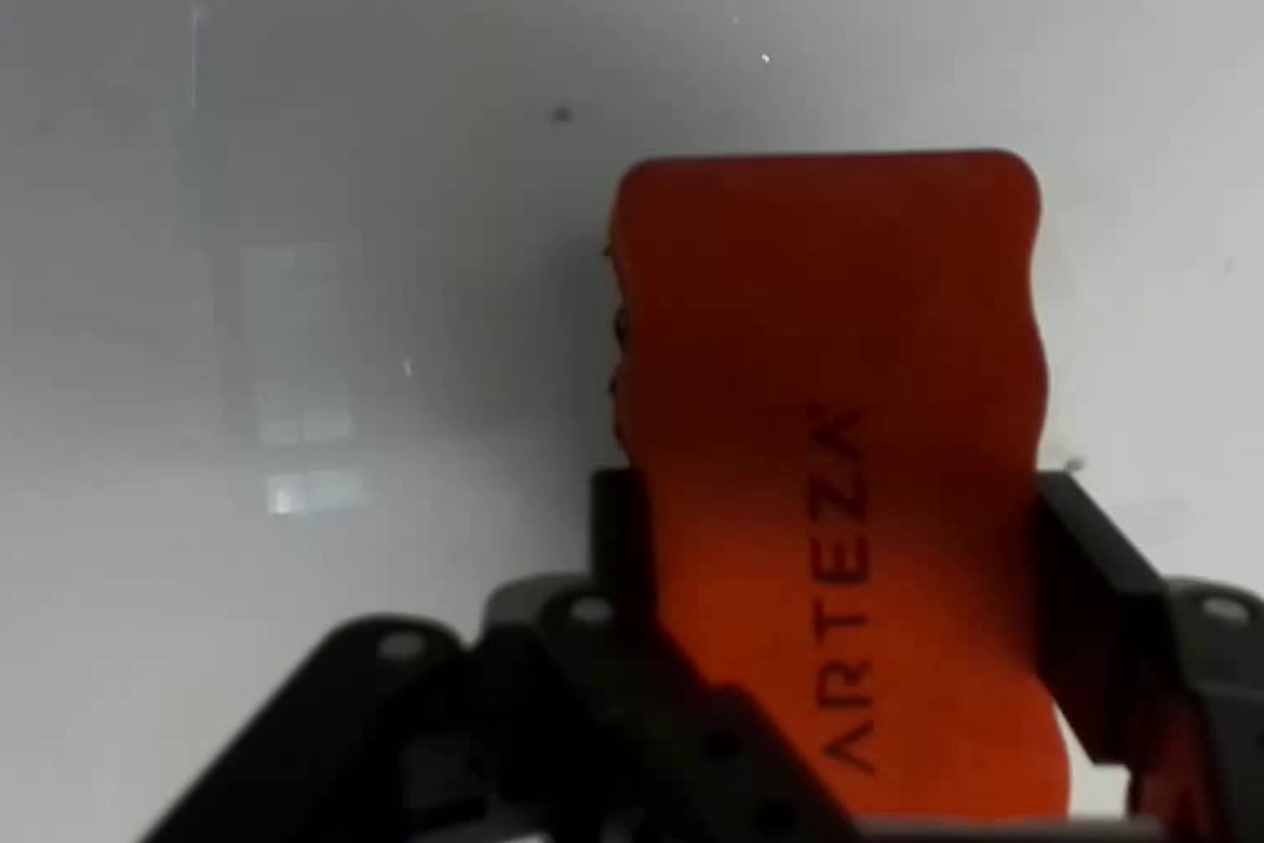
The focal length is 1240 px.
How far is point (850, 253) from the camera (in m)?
0.15
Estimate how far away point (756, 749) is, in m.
0.10
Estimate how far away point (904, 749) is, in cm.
15.0
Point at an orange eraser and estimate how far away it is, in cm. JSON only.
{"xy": [837, 288], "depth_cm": 15.3}
